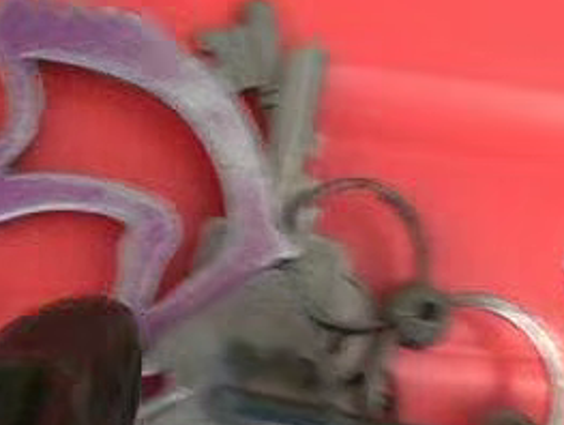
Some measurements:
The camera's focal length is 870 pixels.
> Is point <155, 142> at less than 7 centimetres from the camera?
no
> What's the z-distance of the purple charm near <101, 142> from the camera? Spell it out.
thirteen centimetres
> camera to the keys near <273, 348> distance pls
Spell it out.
twelve centimetres
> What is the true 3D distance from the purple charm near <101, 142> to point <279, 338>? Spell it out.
four centimetres
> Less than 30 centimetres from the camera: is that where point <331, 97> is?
yes
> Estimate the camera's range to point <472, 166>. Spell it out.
fourteen centimetres
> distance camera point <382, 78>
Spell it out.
fourteen centimetres
